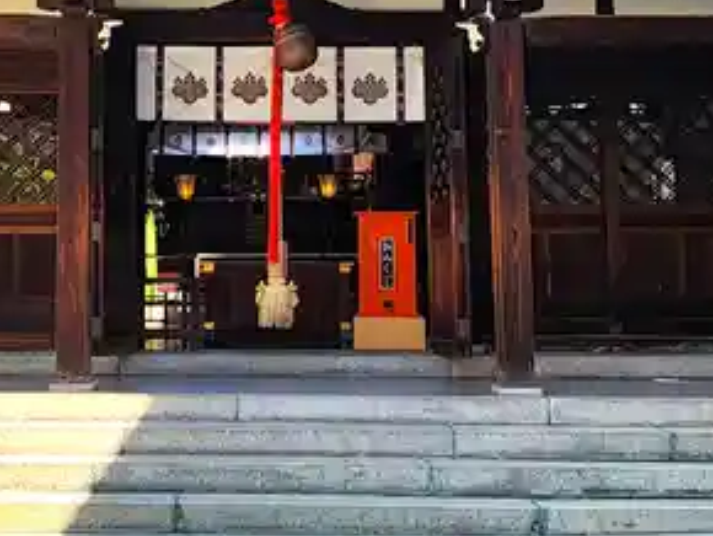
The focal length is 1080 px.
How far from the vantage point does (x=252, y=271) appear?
12214 millimetres

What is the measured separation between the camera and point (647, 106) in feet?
34.5

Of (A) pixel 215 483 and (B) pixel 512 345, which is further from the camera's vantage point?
(B) pixel 512 345

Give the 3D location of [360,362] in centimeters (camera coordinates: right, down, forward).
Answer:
(1, 84, 1000)

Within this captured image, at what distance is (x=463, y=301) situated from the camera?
10166mm

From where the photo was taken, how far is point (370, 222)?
1155 cm

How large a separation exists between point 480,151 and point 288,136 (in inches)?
154

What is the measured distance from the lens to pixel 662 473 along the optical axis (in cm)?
720

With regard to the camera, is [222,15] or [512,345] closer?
[512,345]

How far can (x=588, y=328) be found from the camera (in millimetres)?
10401

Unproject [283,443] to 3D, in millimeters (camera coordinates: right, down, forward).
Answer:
(-490, 1145, 7225)

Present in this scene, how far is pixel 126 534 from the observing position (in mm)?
6349

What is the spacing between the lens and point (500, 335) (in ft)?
26.9

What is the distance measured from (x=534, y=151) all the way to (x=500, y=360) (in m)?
2.90

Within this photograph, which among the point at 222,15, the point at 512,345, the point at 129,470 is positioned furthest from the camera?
the point at 222,15

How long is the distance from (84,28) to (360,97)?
2789 millimetres

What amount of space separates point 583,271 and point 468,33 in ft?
8.17

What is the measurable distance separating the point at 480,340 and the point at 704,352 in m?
1.97

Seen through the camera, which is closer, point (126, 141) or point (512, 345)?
point (512, 345)

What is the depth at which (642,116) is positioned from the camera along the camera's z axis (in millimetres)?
10542

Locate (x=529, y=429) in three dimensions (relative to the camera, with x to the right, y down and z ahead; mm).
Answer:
(1135, 1061, 7551)

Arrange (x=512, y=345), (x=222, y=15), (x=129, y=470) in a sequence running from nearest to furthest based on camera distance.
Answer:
(x=129, y=470) → (x=512, y=345) → (x=222, y=15)

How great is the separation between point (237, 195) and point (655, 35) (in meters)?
8.13
